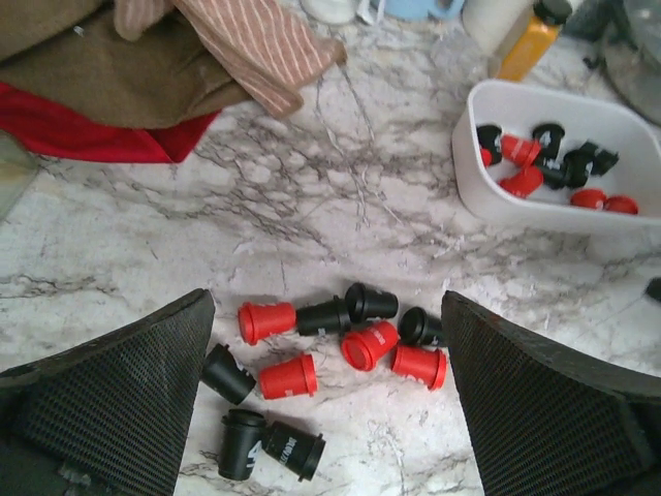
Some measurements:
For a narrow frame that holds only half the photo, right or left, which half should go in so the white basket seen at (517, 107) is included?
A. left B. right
B

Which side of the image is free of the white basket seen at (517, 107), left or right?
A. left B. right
A

